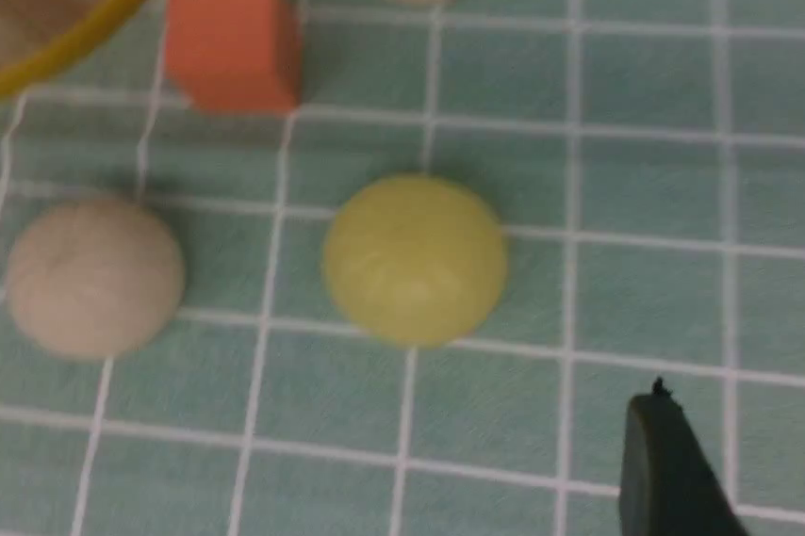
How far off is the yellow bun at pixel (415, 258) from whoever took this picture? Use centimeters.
24.2 cm
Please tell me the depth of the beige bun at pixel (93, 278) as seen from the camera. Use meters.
0.254 m
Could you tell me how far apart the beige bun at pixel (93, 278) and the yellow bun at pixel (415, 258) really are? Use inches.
3.8 in
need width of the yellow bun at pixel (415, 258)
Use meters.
0.055 m
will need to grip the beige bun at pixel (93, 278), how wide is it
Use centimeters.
5.3 cm
